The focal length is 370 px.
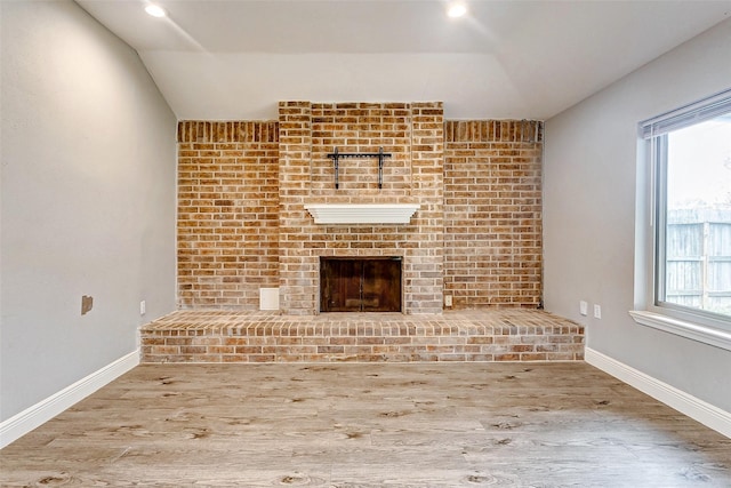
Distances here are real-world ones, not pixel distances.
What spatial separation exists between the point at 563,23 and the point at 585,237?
165cm

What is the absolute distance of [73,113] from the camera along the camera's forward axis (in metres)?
2.25

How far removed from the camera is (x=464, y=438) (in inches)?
73.7

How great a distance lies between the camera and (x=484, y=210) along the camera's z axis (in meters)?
3.78

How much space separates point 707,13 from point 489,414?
251cm

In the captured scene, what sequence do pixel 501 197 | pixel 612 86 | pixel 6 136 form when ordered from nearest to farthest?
pixel 6 136 → pixel 612 86 → pixel 501 197

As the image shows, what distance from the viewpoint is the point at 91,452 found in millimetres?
1747

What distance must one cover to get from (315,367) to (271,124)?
94.0 inches

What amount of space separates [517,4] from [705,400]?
101 inches

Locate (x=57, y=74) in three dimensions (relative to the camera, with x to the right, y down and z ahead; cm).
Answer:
(-178, -98, 212)

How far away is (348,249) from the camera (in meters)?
3.50

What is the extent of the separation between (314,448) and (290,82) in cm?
278

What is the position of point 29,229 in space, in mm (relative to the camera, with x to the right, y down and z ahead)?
(-1760, -78, 1923)

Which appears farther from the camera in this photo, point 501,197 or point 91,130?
point 501,197

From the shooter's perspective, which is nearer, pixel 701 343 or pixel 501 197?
pixel 701 343

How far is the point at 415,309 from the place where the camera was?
11.5ft

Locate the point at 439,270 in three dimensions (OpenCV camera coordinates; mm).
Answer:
(701, 250, 3498)

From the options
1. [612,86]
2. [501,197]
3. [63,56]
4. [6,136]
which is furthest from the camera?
[501,197]

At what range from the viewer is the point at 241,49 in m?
2.81

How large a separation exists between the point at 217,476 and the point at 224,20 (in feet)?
8.83

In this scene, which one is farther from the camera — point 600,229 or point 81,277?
point 600,229

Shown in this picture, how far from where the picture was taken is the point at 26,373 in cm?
192

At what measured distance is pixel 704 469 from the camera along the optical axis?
164cm
